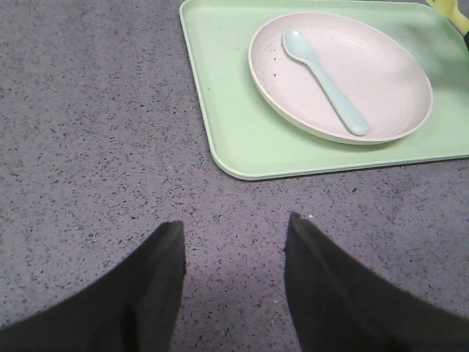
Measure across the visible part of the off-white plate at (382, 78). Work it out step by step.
Real span ≈ 19.4 cm
Opposite edges: (250, 43), (429, 115)
Span in the image = √((429 - 250)² + (115 - 43)²) = 193 px
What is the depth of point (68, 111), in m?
0.328
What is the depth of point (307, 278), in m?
0.096
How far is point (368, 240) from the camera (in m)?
0.300
